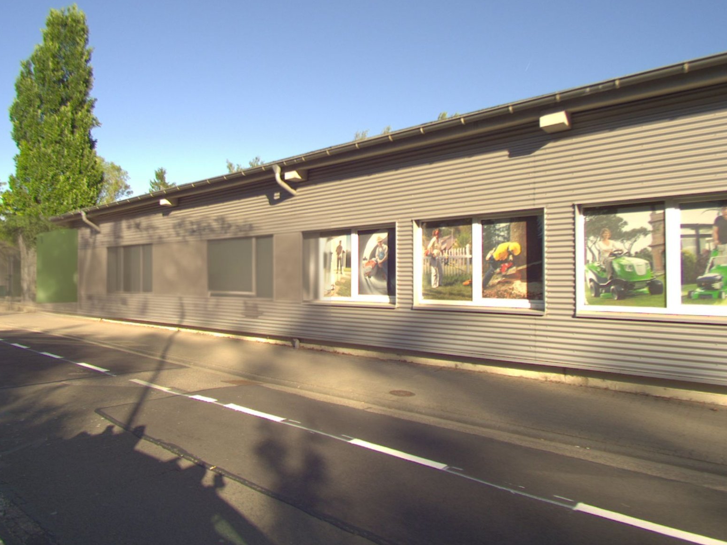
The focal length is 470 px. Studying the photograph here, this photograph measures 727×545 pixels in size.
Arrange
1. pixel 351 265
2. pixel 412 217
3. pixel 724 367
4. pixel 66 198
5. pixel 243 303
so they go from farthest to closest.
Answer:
pixel 66 198, pixel 243 303, pixel 351 265, pixel 412 217, pixel 724 367

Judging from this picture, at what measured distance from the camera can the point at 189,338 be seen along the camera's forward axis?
40.5 ft

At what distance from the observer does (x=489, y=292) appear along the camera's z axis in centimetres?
747

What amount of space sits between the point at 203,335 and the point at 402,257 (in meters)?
6.41

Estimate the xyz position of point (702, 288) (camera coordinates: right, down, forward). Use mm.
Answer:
(4005, 178, 5918)

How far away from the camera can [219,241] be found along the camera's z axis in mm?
11377

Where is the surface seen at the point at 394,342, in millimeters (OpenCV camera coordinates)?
(521, 1177, 8255)

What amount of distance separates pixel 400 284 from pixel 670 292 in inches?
150

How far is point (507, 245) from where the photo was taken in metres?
7.31

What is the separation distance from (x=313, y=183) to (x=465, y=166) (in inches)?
130

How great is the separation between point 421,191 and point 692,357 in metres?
4.27

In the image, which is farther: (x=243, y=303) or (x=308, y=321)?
(x=243, y=303)

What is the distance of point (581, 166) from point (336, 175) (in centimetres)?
435

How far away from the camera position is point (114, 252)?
48.8ft

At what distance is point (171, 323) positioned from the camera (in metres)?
12.7

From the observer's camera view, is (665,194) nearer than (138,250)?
Yes

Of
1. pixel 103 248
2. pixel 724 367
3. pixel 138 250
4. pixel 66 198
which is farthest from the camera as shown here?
pixel 66 198

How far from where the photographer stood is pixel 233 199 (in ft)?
36.5

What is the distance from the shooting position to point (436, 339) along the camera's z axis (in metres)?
7.79

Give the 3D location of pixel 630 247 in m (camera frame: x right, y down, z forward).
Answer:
(3.42, -0.32, 6.34)

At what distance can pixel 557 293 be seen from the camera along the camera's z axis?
6.72 meters

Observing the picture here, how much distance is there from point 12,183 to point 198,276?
591 inches

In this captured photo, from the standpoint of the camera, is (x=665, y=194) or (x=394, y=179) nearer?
(x=665, y=194)
